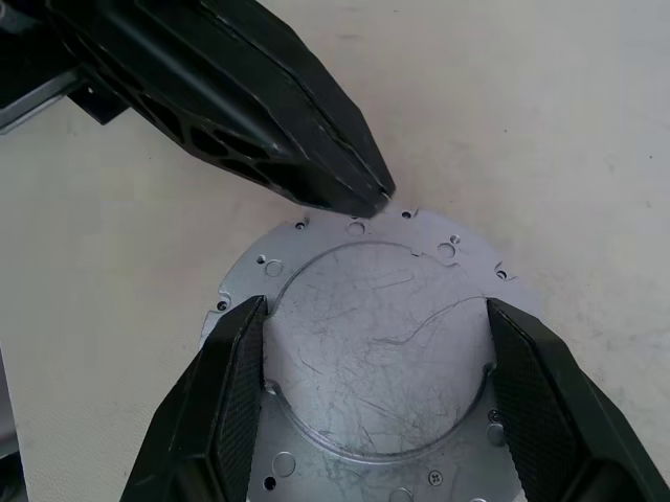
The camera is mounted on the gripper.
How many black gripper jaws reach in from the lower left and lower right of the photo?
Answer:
Two
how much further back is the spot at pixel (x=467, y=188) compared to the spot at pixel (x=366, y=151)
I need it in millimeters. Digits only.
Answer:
91
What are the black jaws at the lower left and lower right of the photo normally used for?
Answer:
Gripping objects
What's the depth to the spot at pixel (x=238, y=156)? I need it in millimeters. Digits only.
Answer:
83
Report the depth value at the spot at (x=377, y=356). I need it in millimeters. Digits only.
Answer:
95
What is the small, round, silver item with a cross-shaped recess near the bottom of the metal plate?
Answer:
A screw
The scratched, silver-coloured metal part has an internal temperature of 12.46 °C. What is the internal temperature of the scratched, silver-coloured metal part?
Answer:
12.46 °C
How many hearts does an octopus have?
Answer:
Three hearts
